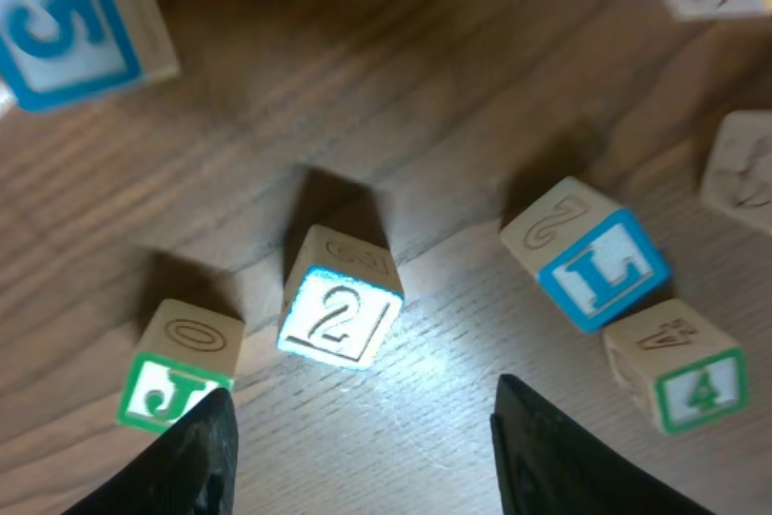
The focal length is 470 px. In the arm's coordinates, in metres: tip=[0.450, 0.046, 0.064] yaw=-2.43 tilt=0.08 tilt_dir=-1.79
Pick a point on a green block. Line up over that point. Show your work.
Green block: at (699, 391)
Spot straight below the gripper: (345, 322)
Error right in the picture ≈ 0.120 m
Error up in the picture ≈ -0.032 m
Picture right, in the arm's axes = (cos(yaw), sin(yaw)) = (cos(-2.43), sin(-2.43)) = (-0.757, -0.653)
Picture up, in the arm's axes = (-sin(yaw), cos(yaw)) = (0.653, -0.757)
Move = error right · picture right + error up · picture up = 0.120 · (-0.757, -0.653) + (-0.032) · (0.653, -0.757) = (-0.112, -0.054) m
Goal = tip + move = (0.450, 0.046) + (-0.112, -0.054) = (0.338, -0.008) m
Length of the move = √((-0.112)² + (-0.054)²) = 0.124 m
Lined up before the move (within 0.02 m)? 0.124 ≥ 0.02, so no
